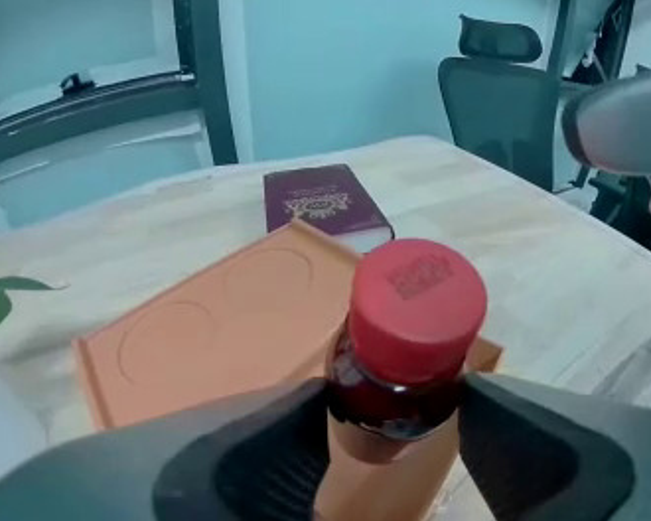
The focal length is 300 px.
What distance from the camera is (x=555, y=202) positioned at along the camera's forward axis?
48.1cm

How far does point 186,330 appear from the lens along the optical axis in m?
0.239

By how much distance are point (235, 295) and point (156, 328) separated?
7.2 cm

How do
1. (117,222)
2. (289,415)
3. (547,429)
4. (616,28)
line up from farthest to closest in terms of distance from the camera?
(616,28) → (117,222) → (289,415) → (547,429)

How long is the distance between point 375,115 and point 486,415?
1.193m

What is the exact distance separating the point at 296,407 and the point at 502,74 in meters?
1.118

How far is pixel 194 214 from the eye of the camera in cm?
52.3

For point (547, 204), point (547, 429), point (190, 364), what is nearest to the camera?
point (547, 429)

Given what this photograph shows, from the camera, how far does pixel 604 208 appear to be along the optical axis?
2.414ft

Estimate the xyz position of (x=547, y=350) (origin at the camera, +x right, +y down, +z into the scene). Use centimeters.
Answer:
(22.9, 10.2, 25.6)

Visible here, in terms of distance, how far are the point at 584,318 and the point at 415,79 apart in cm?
112.0

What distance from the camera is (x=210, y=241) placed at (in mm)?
452

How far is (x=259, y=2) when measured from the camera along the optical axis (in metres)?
0.733

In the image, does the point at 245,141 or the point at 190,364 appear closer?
the point at 190,364

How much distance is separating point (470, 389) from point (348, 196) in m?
0.378

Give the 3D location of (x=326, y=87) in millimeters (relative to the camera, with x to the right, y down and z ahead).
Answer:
(-15, -613, 968)

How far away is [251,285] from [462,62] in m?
0.941

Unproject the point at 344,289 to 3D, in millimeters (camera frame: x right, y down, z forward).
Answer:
(16, 25, 263)

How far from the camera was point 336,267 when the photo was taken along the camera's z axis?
0.283 metres

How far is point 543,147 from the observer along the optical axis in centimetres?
85.7

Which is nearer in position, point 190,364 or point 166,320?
point 190,364

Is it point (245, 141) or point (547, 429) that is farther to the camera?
point (245, 141)

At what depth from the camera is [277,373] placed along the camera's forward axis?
207 millimetres
